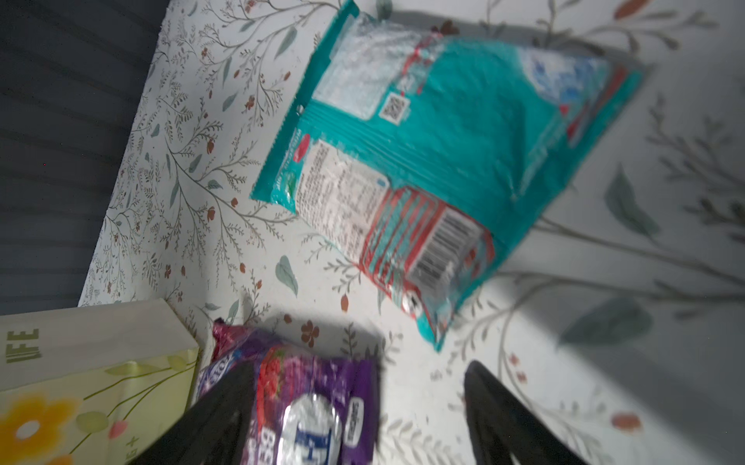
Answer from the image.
In a horizontally flipped copy of this photo, which side would the teal packet seen at (435, 136) be on compared with the purple packet seen at (314, 417), left or right?
Answer: Left.
With x increasing to the right across the image, is the x-coordinate of the purple packet seen at (314, 417) less than that of the teal packet seen at (435, 136)?
Answer: Yes.
Viewed upside down, would the purple packet seen at (314, 417) look lower in the photo than the teal packet seen at (435, 136)?
Answer: No.
Treated as a south-up map, would the teal packet seen at (435, 136) lie to the south of the purple packet seen at (314, 417)?
Answer: Yes.
